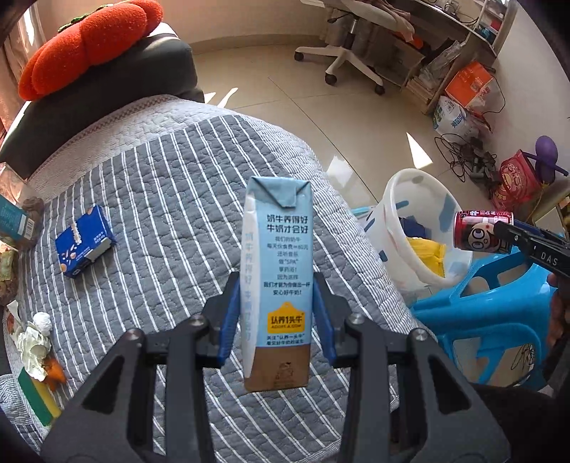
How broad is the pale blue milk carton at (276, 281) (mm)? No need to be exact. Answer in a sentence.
Edge to edge, the pale blue milk carton at (276, 281) spans 37 mm.
